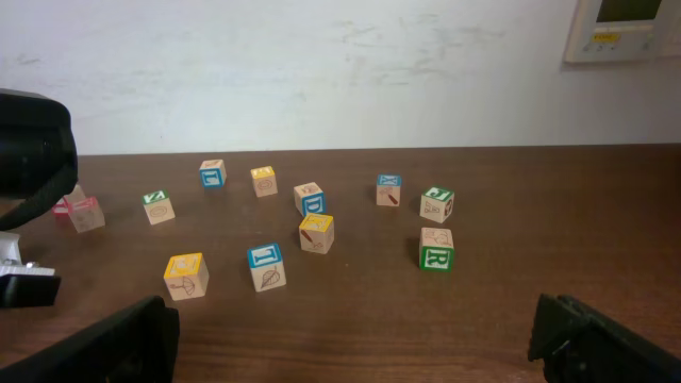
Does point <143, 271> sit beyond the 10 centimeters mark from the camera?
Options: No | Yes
Yes
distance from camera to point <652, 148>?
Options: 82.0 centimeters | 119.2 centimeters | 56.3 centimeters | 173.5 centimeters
56.3 centimeters
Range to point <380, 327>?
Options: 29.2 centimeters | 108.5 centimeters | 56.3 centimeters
29.2 centimeters
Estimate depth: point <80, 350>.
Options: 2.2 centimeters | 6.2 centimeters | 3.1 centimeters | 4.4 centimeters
6.2 centimeters
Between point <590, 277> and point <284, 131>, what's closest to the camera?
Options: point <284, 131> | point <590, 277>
point <590, 277>
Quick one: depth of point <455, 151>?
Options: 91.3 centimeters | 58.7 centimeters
58.7 centimeters
